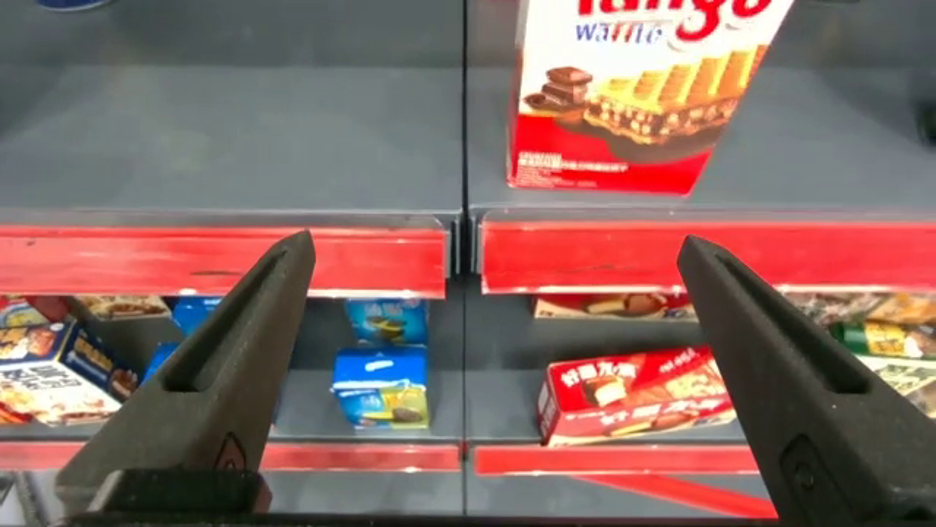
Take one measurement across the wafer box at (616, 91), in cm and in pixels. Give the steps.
Real span ≈ 10.0 cm
Edge pixels: (515, 87), (740, 97)
Span in pixels = √((740 - 515)² + (97 - 87)²) = 225 px
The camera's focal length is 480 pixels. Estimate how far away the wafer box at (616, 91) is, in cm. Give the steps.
Distance from the camera = focal length × real span / span in pixels = 480 × 10.0 / 225 = 21.3 cm
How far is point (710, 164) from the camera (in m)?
0.276
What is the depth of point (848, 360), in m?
0.081
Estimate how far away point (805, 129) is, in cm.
29.5
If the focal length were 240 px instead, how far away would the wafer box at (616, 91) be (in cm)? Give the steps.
Distance from the camera = focal length × real span / span in pixels = 240 × 10.0 / 225 = 10.7 cm
